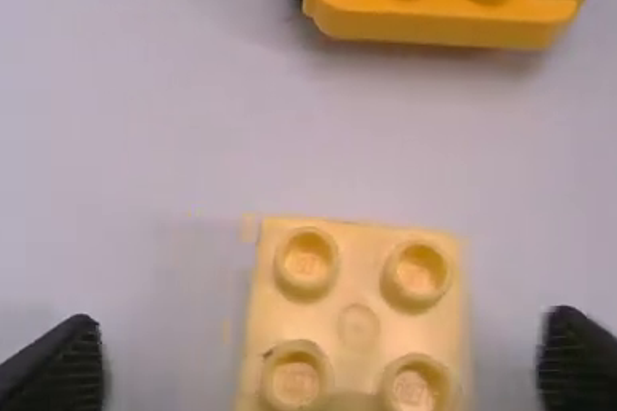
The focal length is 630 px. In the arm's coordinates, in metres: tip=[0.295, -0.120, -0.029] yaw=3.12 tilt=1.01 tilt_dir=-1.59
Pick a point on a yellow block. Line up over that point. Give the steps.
Yellow block: pixel (354, 400)
Where the gripper would land: (322, 346)
Gap right in the image ~ 0.004 m
Gap up in the image ~ -0.009 m
Image right, in the arm's axes = (cos(yaw), sin(yaw)) = (cos(3.12), sin(3.12)) = (-1.000, 0.022)
Image up, in the arm's axes = (-sin(yaw), cos(yaw)) = (-0.022, -1.000)
Move = gap right * image right + gap up * image up = 0.004 * (-1.000, 0.022) + (-0.009) * (-0.022, -1.000) = (-0.004, 0.009) m
Target = tip + move = (0.295, -0.120) + (-0.004, 0.009) = (0.291, -0.111) m
Distance to move = sqrt((-0.004)**2 + 0.009**2) = 0.010 m
Lined up to begin with (within 0.02 m)? 0.010 < 0.02, so yes
